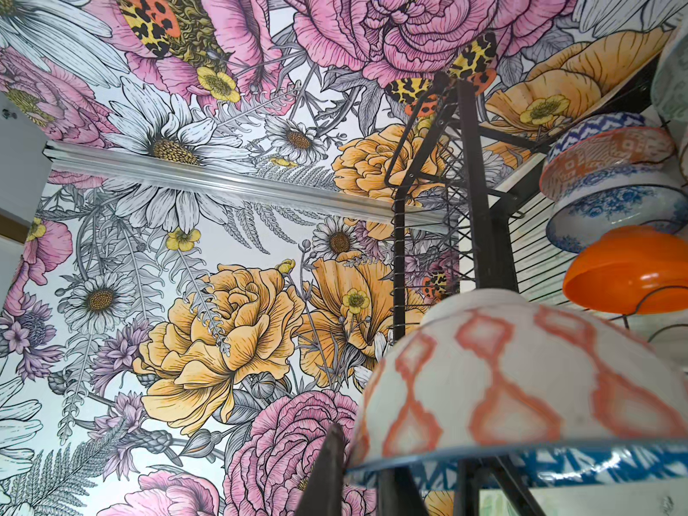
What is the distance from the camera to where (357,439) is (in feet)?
0.263

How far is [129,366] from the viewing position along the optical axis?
59.0 cm

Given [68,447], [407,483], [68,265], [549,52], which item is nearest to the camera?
[407,483]

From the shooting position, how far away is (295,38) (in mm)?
399

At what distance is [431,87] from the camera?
0.437 m

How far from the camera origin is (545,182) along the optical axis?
33.6 centimetres

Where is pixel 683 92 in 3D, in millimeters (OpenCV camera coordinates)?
(312, -142, 254)

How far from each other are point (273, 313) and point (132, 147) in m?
0.446

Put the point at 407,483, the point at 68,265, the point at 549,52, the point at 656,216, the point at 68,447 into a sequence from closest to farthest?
the point at 407,483 → the point at 656,216 → the point at 549,52 → the point at 68,447 → the point at 68,265

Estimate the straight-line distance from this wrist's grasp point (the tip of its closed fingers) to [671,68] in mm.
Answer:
367

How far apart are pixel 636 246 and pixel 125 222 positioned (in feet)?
2.769

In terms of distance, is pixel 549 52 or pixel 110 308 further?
pixel 110 308

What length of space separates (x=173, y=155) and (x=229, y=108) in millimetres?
227

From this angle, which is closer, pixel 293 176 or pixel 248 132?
pixel 248 132

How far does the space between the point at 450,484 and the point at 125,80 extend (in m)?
0.662

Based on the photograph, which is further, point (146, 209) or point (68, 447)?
point (146, 209)

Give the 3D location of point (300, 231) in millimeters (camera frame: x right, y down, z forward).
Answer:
(-105, -58, 723)

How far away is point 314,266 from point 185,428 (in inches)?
15.81

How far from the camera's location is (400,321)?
1.314 ft

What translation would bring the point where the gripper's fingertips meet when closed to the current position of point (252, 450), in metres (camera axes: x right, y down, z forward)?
(-0.190, 0.311, 0.490)

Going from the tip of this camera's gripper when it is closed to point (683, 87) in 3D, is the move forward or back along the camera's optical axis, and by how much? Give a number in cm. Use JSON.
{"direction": "forward", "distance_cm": 16.0}

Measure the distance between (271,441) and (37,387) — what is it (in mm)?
439

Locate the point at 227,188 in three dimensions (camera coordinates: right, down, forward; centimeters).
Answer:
(-27.4, -15.2, 70.8)

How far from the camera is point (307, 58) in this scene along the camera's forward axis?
42.2cm

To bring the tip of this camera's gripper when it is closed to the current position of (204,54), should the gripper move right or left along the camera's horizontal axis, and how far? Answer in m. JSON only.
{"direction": "left", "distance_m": 0.205}

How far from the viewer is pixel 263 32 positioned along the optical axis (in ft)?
1.302

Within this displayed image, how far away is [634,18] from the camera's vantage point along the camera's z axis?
323mm
